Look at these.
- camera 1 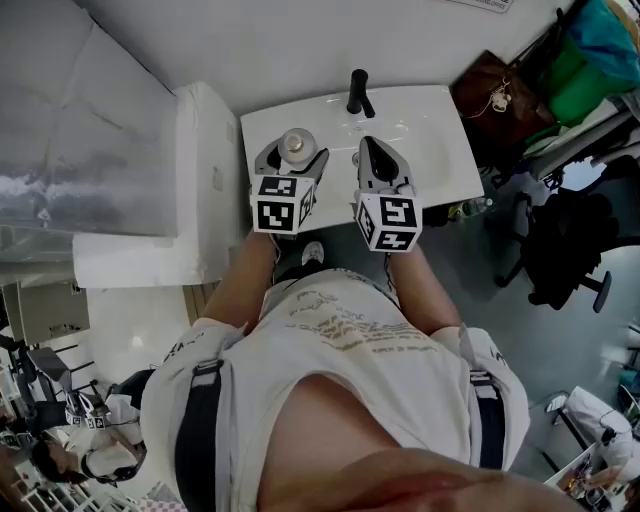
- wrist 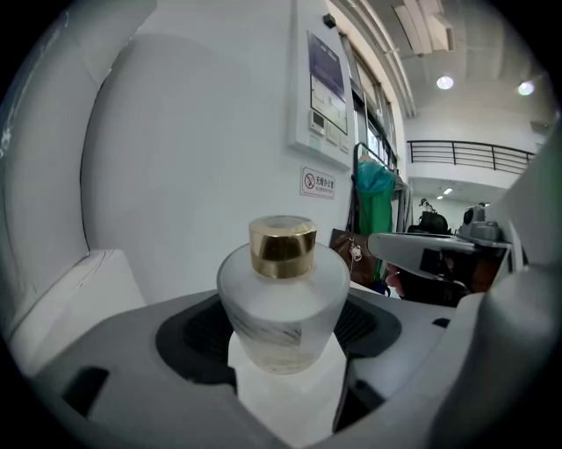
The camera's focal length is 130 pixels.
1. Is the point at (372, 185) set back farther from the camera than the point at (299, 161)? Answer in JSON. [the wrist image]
{"value": true}
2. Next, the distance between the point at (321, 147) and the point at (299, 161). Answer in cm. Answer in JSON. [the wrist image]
{"value_cm": 11.8}
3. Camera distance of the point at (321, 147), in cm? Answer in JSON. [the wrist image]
{"value_cm": 48.2}
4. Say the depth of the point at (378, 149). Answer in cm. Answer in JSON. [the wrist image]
{"value_cm": 183.6}
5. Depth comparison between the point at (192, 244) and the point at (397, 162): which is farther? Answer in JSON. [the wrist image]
{"value": "point at (397, 162)"}
